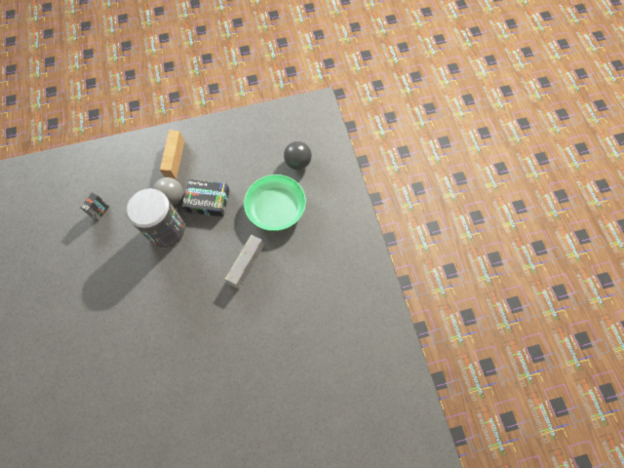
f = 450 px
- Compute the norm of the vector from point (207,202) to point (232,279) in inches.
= 6.6
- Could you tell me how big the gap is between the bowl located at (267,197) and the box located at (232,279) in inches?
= 0.8
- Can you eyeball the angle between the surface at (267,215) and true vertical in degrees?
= 90
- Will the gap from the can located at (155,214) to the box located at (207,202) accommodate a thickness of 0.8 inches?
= no
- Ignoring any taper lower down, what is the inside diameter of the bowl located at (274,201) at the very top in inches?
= 4.6
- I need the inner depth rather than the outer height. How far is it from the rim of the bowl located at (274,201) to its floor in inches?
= 0.9
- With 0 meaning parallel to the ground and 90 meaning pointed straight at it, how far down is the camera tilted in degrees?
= 68
